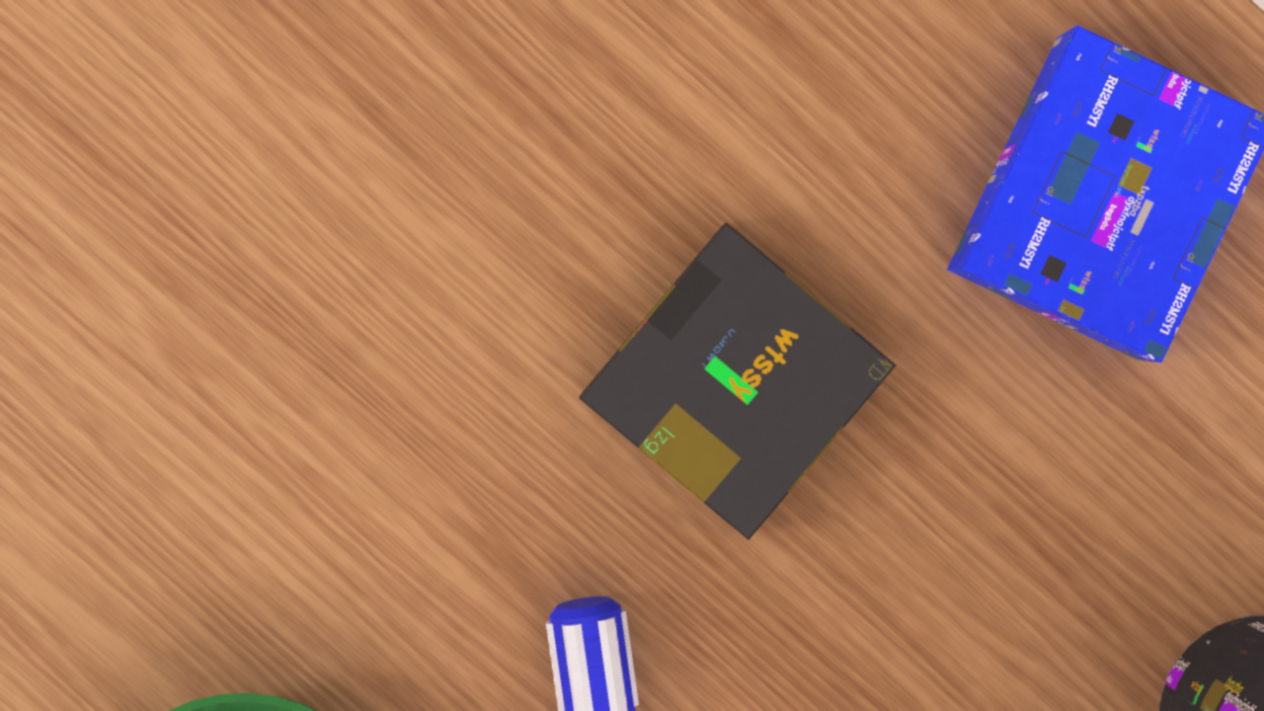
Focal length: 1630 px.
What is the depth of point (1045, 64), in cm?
57.9
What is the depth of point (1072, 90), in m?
0.554
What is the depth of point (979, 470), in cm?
58.7
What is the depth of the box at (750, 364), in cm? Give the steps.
Actual size ~ 7.8 cm
Edges: (663, 468), (810, 293)
Size in the image = sqrt((810 - 663)**2 + (468 - 293)**2) = 229 px
Distance from the camera = focal length * actual size / size in the image = 1630 * 7.8 / 229 = 55.5 cm
